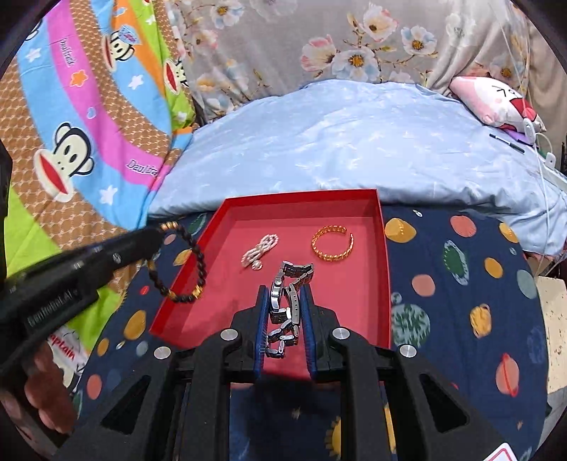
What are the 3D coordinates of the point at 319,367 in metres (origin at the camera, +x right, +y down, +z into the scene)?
(0.012, 0.045, 0.066)

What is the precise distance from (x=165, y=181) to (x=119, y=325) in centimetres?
39.5

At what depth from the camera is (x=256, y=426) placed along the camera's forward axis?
0.15m

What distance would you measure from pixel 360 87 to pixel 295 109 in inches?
12.95

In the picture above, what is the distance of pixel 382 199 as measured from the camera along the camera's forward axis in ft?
1.04

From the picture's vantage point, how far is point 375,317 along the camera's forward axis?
0.674 feet

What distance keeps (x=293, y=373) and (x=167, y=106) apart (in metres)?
0.90

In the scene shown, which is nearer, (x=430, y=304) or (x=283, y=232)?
(x=430, y=304)

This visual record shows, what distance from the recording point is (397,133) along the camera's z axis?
441 mm

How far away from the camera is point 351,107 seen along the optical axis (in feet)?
2.11

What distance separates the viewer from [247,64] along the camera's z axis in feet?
2.60

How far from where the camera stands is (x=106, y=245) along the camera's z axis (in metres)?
0.09

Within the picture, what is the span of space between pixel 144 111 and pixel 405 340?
0.90m

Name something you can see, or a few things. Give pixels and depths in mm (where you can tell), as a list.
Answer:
- red tray (269, 216): 356 mm
- gold open bangle (333, 243)
- silver link watch (287, 305)

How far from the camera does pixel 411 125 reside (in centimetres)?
47.0

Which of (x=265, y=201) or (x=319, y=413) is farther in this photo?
(x=265, y=201)

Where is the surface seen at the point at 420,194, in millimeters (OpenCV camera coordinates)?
(212, -70, 292)
